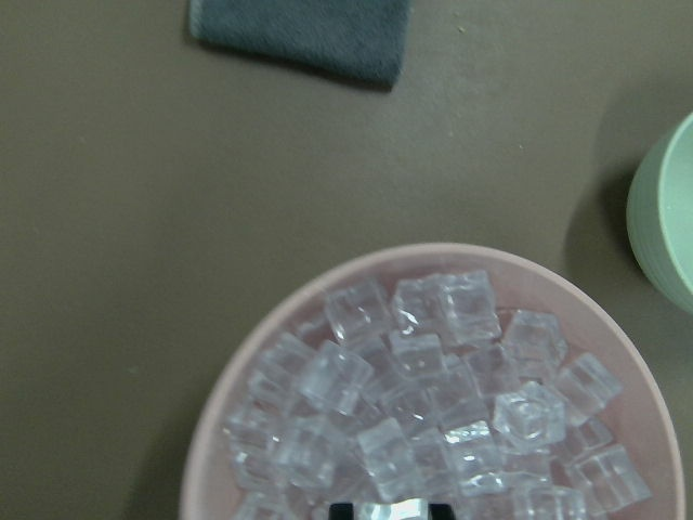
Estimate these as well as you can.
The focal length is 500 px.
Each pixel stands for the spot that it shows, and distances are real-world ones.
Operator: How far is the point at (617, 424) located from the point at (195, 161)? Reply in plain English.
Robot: Close to 0.251 metres.
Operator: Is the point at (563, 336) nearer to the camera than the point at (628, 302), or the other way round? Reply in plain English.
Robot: Looks like the point at (563, 336).
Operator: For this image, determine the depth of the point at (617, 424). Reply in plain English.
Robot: The camera is 0.228 metres from the point at (617, 424).
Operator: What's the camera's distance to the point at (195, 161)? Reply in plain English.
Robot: 0.280 metres, roughly.
